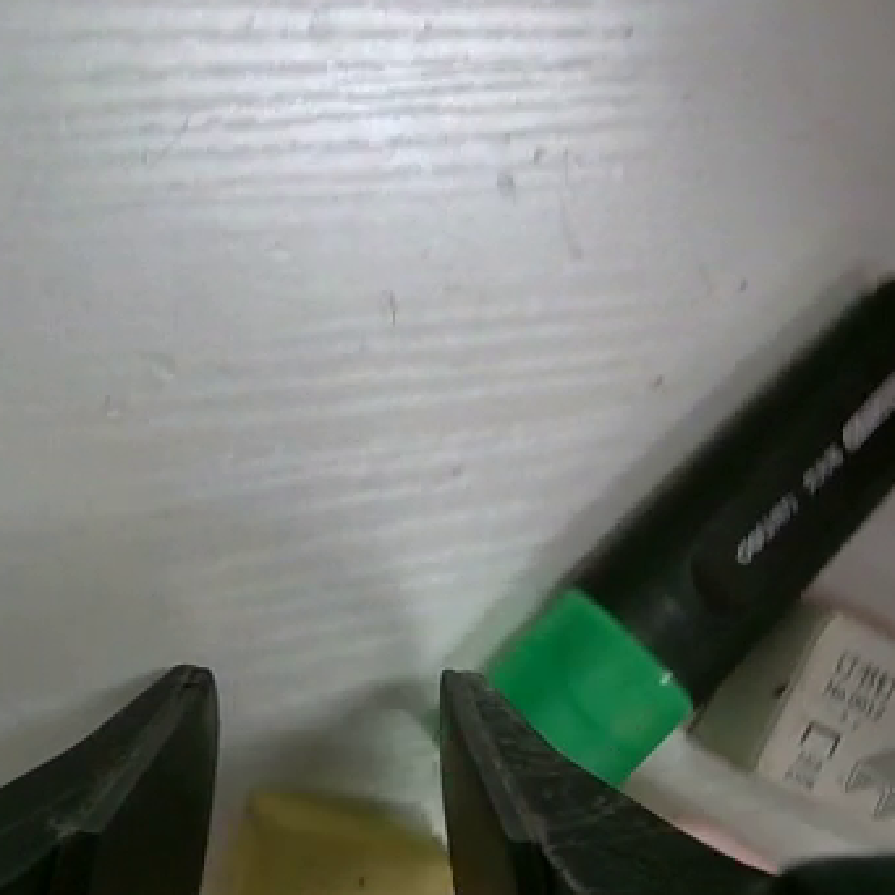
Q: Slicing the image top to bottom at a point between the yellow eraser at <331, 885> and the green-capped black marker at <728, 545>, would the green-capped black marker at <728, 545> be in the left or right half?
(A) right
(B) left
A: (A)
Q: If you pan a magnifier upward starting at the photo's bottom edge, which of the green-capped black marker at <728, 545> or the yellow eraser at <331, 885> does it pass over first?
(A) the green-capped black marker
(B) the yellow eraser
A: (B)
